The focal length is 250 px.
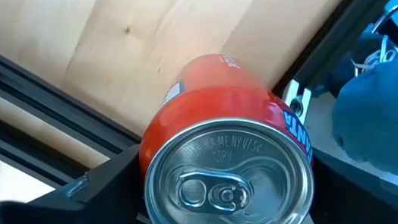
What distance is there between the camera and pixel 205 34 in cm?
18.0

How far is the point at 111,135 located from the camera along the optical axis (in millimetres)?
192

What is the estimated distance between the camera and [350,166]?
0.08 metres

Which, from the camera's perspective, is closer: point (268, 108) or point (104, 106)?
point (268, 108)

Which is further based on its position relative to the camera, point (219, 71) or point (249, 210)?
point (219, 71)

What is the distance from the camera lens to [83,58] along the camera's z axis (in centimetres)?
18.7

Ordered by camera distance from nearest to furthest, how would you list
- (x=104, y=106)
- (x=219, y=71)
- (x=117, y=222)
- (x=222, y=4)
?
1. (x=117, y=222)
2. (x=219, y=71)
3. (x=222, y=4)
4. (x=104, y=106)

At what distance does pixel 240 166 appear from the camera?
7.6cm

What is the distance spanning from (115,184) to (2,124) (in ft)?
0.63

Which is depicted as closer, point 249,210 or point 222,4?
point 249,210

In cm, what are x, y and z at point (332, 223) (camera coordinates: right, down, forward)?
(4.2, 3.5, 7.9)

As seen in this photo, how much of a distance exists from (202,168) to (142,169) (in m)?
0.02

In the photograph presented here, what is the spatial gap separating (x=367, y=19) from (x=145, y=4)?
0.508 ft

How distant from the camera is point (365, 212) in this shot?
0.07m

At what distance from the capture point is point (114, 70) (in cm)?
19.0

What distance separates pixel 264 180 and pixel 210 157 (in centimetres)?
1.9

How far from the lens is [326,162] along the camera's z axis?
85 mm

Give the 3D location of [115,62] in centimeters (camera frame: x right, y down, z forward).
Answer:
(-6.4, -3.8, 18.8)

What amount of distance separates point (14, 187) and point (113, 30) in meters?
0.19

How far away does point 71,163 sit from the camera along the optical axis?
0.21m

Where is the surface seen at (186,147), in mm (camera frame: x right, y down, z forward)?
(-4, 10, 74)

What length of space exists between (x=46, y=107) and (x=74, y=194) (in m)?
0.15

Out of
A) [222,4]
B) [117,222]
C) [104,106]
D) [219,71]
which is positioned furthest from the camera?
[104,106]
